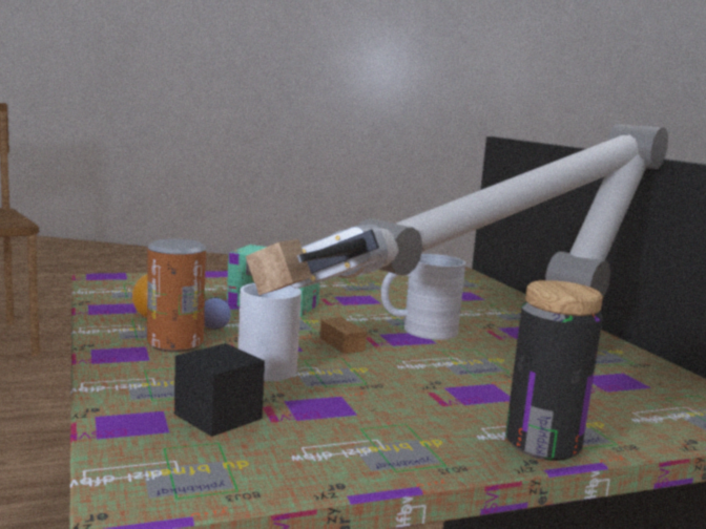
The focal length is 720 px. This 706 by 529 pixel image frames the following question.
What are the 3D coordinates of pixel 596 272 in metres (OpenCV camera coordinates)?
(0.291, 0.010, 0.871)

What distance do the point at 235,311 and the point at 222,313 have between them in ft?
0.33

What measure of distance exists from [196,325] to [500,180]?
690mm

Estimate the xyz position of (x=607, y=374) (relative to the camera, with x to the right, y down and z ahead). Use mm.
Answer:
(301, 130, 859)

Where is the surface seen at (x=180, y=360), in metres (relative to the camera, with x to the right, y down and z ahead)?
(-0.157, 0.088, 0.648)

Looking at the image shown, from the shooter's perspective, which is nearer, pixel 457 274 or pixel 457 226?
pixel 457 226

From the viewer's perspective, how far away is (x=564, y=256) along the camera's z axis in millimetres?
902

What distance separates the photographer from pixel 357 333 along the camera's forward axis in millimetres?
862

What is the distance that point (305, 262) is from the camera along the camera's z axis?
535mm

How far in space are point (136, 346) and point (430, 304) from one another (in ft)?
1.21

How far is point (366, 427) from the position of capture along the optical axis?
0.67 meters

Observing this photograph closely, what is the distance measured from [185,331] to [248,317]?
0.11 m

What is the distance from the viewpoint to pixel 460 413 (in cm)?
71.9

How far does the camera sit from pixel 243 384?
0.64m

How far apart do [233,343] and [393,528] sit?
14.37 inches

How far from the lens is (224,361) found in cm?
64.7

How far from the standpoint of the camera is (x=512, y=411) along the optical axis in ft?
2.12

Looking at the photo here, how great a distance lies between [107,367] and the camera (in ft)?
2.50

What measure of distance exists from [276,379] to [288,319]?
6.7 cm
